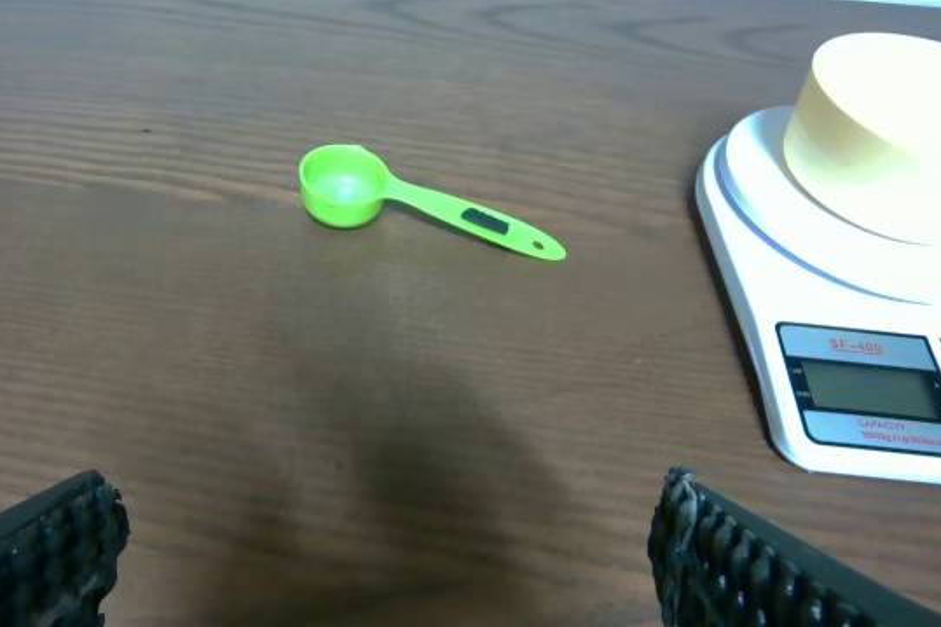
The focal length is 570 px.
[request] Depth estimate for the white scale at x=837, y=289, please. I need it in cm.
[reply] About 25.8 centimetres
[request] In the wrist view, how should the gripper be shifted to sit in line with the green measuring spoon, in cm?
[reply] 2.3 centimetres to the left, 0.5 centimetres up
[request] Tell me whether the jaws would still fall short of the green measuring spoon once pushed 50 centimetres along their axis. (Y/N)
[reply] N
[request] How big is the sideways gap from the hand to the white scale, and which way, in cm?
[reply] 20.5 centimetres to the right
